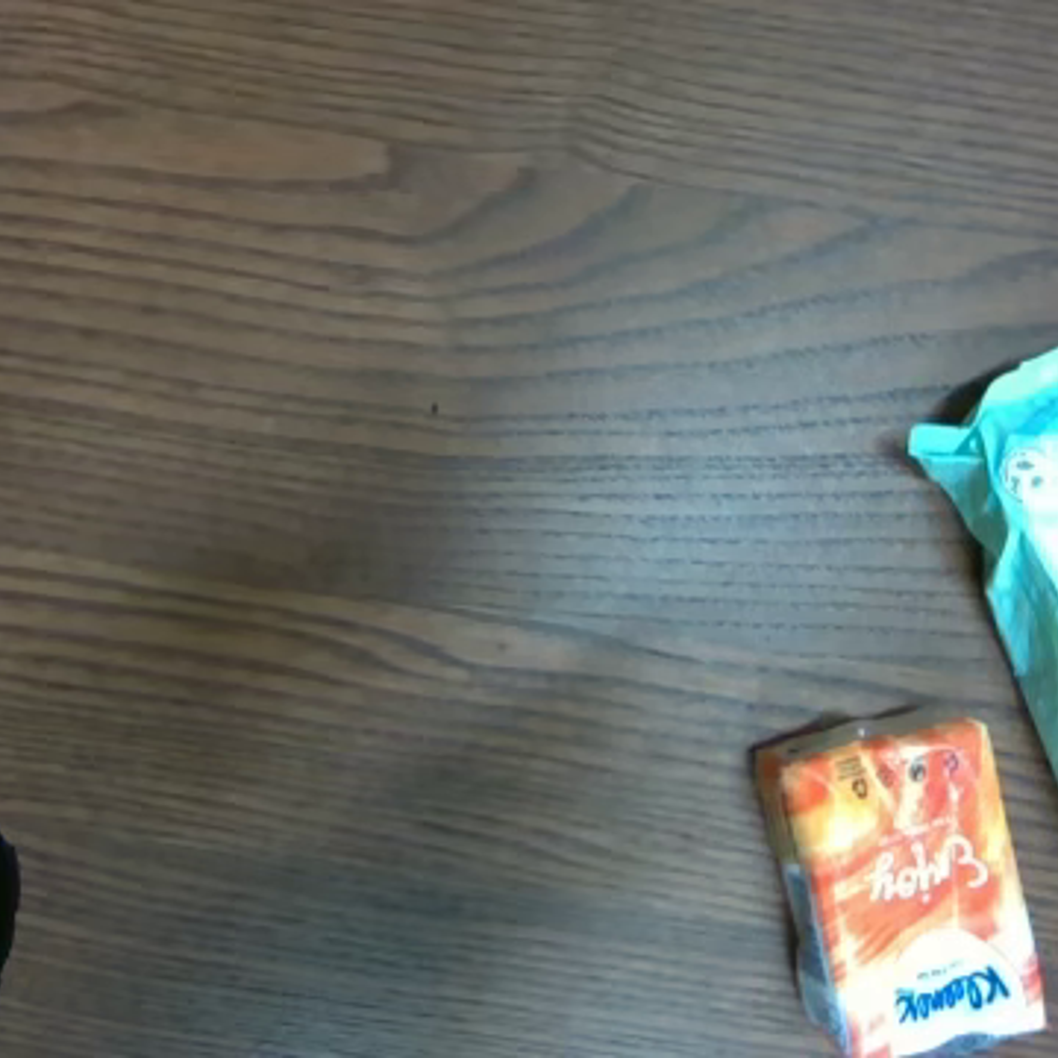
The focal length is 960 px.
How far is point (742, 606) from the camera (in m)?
0.26
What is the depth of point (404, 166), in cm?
25.7
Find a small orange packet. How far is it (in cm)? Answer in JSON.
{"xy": [880, 789], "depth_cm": 22.9}
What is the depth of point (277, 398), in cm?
25.4
